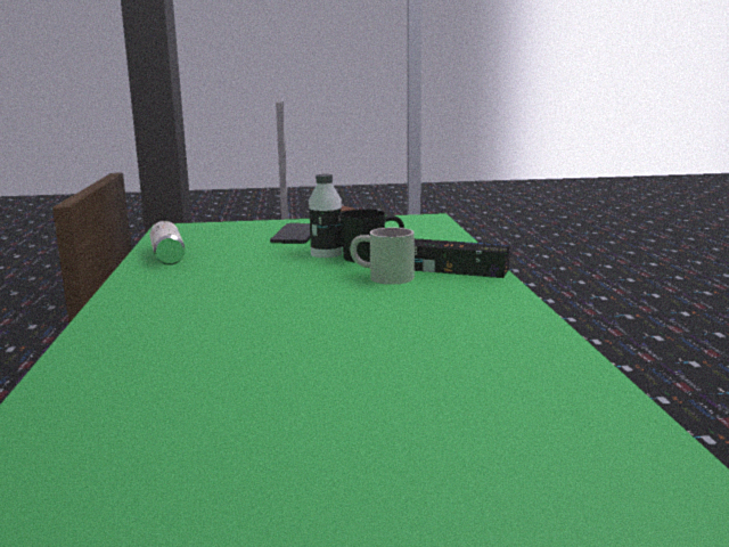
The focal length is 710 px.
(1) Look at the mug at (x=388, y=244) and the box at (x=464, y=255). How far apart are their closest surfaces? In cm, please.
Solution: 1.6
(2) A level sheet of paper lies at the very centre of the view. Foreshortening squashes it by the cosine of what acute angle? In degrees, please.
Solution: 74
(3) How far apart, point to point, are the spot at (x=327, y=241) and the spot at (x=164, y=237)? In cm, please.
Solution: 28.0
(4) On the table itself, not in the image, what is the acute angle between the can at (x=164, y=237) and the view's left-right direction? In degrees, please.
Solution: 71
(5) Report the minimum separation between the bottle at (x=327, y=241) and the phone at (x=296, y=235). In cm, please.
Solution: 6.2
